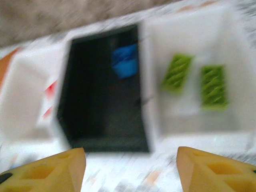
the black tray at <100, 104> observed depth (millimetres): 280
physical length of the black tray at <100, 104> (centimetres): 17.8
